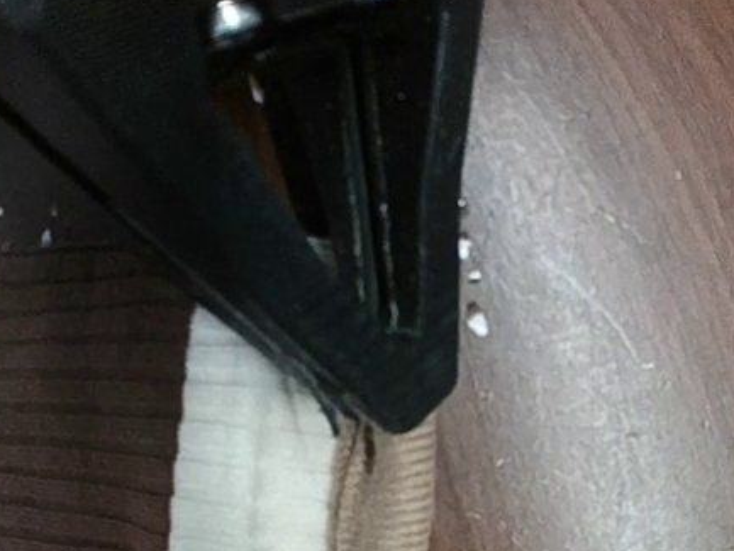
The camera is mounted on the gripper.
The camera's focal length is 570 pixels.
Depth reading at pixel x=643, y=424? In inches, please. Tell me briefly. Answer: Somewhere near 4.0 in.
Estimate depth: pixel x=729, y=17. In inches, please. Answer in a sentence. Answer: The camera is 4.7 in from pixel x=729, y=17.
Depth to pixel x=116, y=246, please. In inches, please. Tell me briefly. Answer: About 4.2 in from the camera.
Is the camera more than 5.1 in away from pixel x=636, y=421? Write 1 for yes and 0 for no. Answer: 0
Measure the straight-line distance from pixel x=116, y=246 to pixel x=643, y=424. In inches, please. Answer in a sentence. Answer: It comes to 4.3 in.
Pixel x=700, y=209 — depth? In inches, please. Tell me briefly. Answer: Maybe 4.3 in.
How far back from the lens is pixel x=119, y=421? In inches, please. Tell me briefly. Answer: Estimated at 3.9 in.
